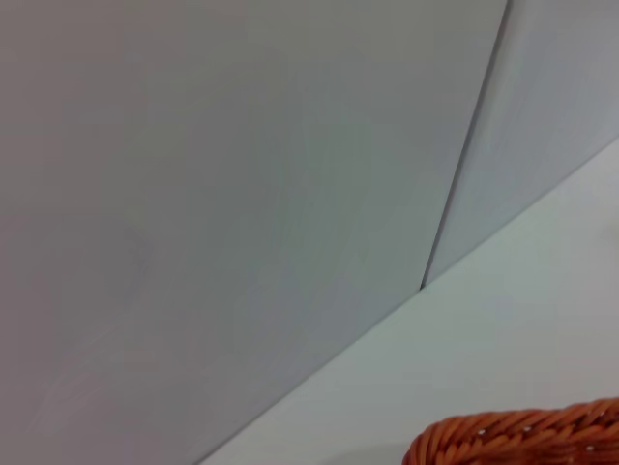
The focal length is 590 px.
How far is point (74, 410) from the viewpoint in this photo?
204mm

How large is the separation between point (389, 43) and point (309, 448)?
0.664 feet

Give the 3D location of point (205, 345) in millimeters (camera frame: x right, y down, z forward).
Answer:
(-39, 45, 238)

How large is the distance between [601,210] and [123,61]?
0.423 metres

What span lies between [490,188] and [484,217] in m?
0.029

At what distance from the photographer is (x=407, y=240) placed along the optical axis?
0.322 m

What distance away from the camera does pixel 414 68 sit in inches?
9.18

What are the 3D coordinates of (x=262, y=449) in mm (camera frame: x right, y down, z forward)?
(-21, 109, 302)

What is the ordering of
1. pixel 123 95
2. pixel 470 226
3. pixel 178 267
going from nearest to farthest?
pixel 123 95 → pixel 178 267 → pixel 470 226

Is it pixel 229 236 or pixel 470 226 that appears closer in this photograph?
pixel 229 236

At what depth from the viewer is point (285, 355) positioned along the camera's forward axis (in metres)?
0.296

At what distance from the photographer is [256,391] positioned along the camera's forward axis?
29.6 cm

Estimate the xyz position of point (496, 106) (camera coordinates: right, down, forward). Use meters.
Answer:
(0.100, -0.066, 0.306)

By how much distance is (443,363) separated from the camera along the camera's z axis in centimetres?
34.8

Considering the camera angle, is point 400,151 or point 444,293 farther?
point 444,293

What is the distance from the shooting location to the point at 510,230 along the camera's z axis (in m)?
0.437

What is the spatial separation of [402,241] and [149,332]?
15.7 centimetres

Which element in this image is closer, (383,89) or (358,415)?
(383,89)

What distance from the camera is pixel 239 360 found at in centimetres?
26.6

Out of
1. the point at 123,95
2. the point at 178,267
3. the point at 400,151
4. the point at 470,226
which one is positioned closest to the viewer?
the point at 123,95

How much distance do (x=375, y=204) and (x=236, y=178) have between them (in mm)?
96

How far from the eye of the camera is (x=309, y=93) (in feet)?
0.650
